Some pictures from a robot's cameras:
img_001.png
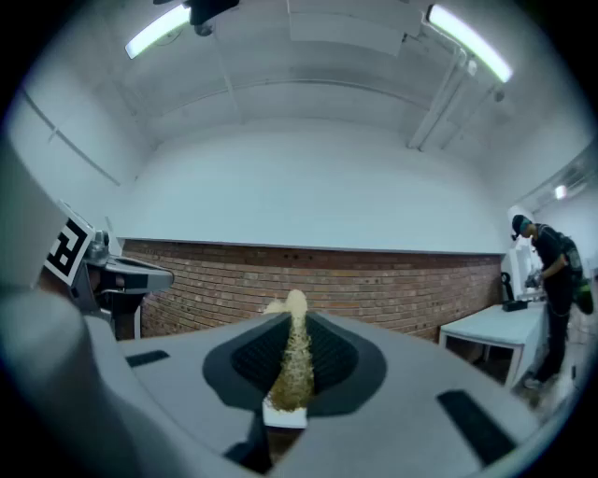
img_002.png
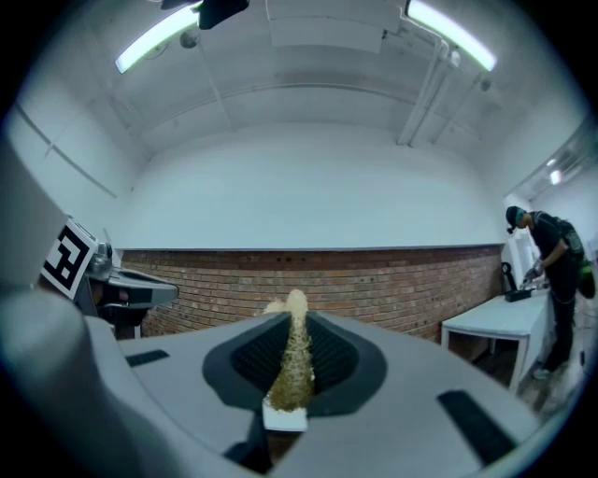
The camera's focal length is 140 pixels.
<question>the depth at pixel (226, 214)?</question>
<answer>3 ft</answer>
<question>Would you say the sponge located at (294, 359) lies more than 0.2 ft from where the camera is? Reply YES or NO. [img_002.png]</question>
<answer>YES</answer>
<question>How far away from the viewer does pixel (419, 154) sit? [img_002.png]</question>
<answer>4 ft</answer>
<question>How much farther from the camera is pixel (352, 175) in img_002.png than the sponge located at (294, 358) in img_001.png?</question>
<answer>4 ft</answer>
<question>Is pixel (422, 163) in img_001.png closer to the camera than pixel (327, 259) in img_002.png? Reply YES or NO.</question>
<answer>NO</answer>
